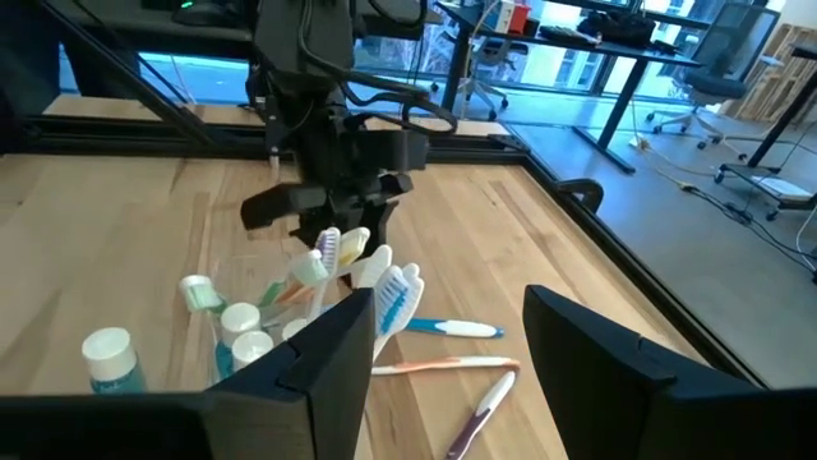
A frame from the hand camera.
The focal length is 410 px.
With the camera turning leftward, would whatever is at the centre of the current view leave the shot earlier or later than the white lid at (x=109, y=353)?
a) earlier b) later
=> a) earlier
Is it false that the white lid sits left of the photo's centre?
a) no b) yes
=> a) no
